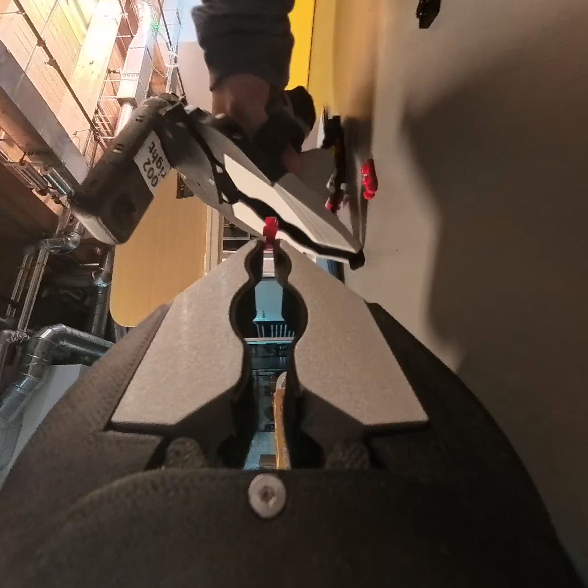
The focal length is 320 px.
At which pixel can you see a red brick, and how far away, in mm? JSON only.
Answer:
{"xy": [368, 178], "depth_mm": 175}

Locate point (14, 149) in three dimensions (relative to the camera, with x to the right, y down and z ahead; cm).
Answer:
(-292.0, -151.6, 306.6)

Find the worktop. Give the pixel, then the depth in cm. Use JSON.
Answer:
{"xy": [511, 266], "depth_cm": 8.1}

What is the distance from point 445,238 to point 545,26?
0.182 feet

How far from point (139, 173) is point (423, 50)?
7.18 inches

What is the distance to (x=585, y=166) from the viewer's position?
61 millimetres

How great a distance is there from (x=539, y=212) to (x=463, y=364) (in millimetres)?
48

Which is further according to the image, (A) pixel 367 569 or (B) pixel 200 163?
(B) pixel 200 163

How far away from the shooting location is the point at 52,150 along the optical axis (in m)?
2.538

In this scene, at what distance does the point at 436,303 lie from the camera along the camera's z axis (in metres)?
0.115

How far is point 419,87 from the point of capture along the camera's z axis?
0.122 meters

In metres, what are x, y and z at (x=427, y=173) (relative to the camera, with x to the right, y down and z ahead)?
(0.048, -0.044, 0.118)

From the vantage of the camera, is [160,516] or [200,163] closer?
[160,516]

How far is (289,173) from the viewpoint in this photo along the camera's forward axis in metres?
0.190

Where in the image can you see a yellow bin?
(315, 16)

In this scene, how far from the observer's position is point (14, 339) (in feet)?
7.948

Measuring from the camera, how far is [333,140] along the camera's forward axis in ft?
0.798

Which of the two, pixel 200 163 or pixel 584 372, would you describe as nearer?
pixel 584 372

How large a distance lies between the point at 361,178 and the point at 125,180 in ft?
0.505

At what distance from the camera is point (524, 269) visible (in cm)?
7.7
